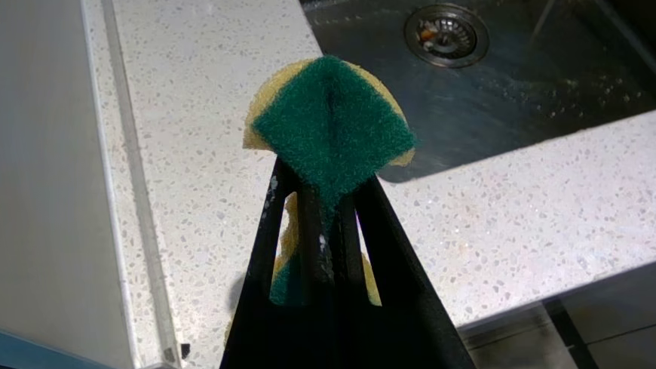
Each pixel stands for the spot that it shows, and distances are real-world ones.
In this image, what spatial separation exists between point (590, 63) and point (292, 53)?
0.51 m

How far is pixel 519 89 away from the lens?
68.3cm

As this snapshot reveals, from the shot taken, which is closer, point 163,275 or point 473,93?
point 163,275

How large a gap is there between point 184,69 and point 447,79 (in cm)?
41.2

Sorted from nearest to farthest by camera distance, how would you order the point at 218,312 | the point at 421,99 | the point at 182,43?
the point at 218,312 → the point at 182,43 → the point at 421,99

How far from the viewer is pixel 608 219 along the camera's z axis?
0.34 metres

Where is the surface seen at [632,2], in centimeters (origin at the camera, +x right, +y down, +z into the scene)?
(42.7, -25.7, 72.8)

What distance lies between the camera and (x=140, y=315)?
27.3 centimetres

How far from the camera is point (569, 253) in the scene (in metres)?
0.33

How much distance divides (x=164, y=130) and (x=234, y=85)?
6.4 cm

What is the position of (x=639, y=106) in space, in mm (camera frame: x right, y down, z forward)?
(407, -103, 683)

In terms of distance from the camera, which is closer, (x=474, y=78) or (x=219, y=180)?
(x=219, y=180)

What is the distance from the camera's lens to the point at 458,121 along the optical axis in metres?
0.65

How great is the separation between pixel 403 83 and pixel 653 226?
0.38m

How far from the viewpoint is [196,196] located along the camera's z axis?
0.33 meters

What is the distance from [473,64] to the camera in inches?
27.42

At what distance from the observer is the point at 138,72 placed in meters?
0.37

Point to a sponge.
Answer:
(332, 124)
